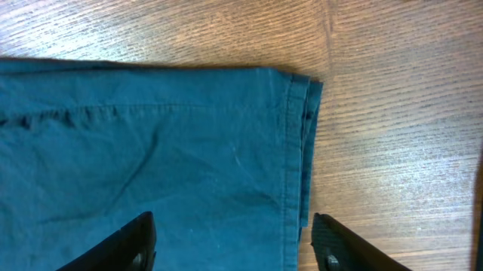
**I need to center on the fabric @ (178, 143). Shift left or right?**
I'm going with left.

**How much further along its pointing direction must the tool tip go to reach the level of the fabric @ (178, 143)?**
9 cm from the fingertips.

